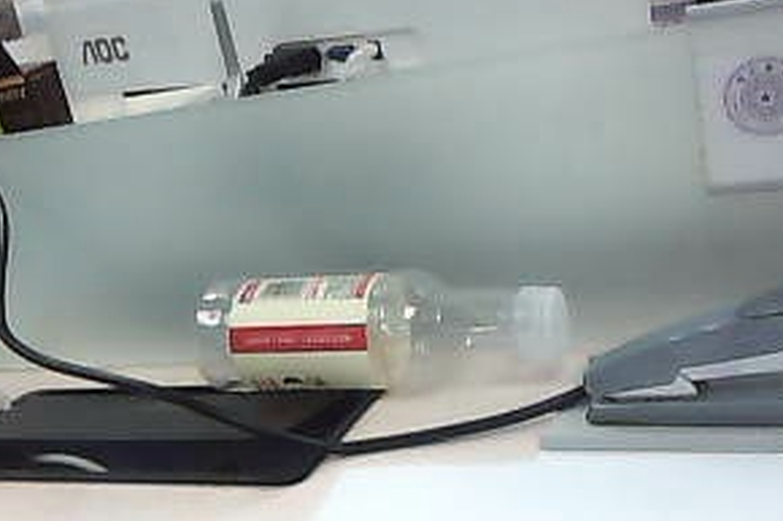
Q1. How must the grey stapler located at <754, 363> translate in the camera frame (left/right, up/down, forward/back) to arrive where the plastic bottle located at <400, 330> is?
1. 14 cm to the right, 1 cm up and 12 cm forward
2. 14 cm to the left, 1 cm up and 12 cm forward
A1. 2

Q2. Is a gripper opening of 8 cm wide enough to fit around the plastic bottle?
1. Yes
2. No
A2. 1

